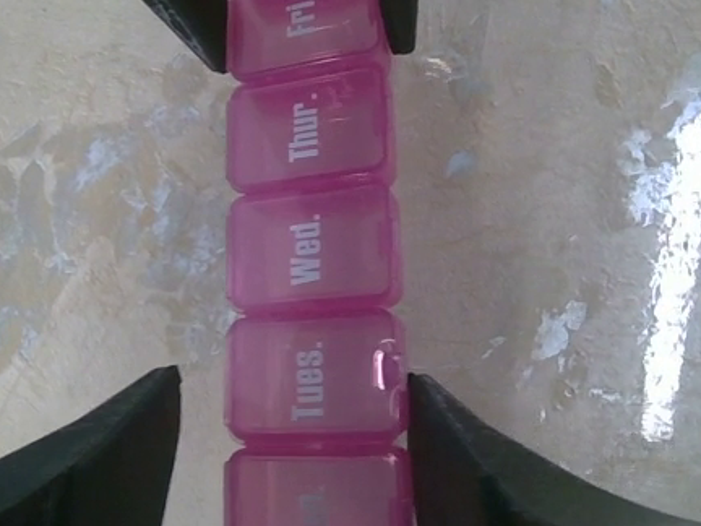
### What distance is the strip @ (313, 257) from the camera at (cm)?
13.9 cm

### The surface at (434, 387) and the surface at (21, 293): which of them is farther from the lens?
the surface at (21, 293)

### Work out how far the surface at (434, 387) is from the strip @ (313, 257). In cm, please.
3.8 cm

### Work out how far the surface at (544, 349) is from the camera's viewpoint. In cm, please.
18.6 cm

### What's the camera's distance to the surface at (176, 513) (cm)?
20.1 cm

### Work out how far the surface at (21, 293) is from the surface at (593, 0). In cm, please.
22.0 cm

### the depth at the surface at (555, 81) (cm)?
19.9 cm

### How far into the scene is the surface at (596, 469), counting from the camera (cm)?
17.7 cm

